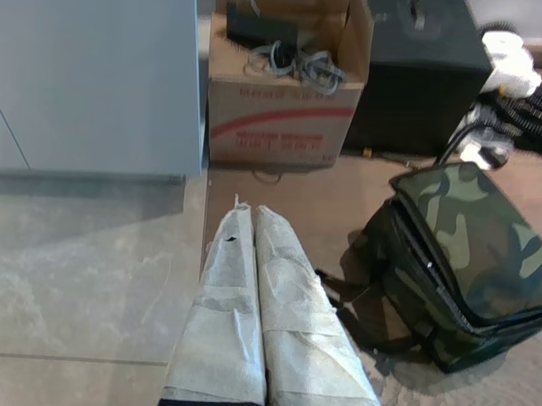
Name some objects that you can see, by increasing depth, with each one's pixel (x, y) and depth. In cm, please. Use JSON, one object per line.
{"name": "gray cable", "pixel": [317, 71], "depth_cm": 80.1}
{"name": "black box", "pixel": [429, 63], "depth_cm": 80.4}
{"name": "black power adapter", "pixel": [249, 31], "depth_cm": 82.4}
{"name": "cardboard box", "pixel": [255, 118], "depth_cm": 86.4}
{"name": "white plastic bag", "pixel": [513, 72], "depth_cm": 98.7}

